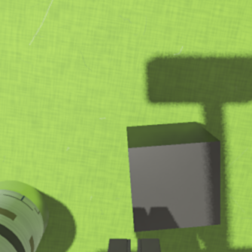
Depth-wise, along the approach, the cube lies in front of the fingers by 38mm.
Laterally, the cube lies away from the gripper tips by 22mm to the right.
